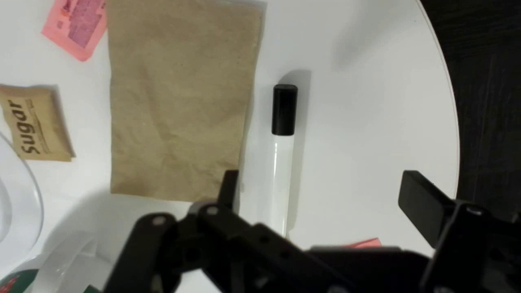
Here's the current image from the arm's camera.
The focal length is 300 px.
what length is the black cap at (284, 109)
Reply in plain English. About 3.7 centimetres.
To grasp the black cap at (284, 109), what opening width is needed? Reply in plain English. Roughly 1.7 centimetres.
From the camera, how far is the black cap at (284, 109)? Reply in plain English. Its depth is about 21.3 centimetres.
